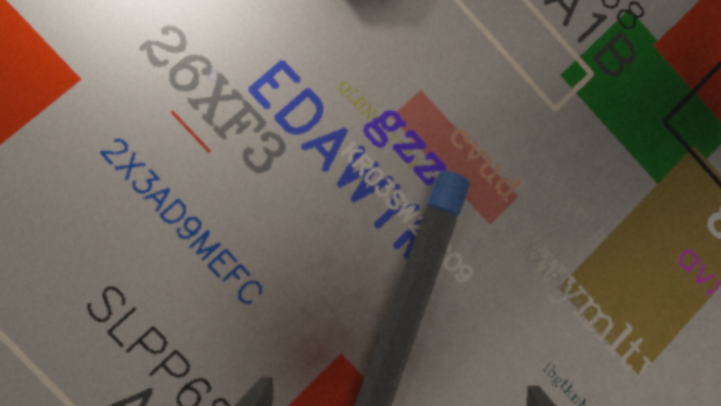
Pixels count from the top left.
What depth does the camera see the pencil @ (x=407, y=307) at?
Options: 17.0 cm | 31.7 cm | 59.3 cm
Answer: 17.0 cm
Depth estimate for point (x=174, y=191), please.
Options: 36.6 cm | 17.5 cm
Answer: 17.5 cm
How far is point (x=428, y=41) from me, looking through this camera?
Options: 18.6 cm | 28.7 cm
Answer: 18.6 cm
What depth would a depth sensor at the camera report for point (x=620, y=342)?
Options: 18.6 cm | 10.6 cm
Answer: 18.6 cm
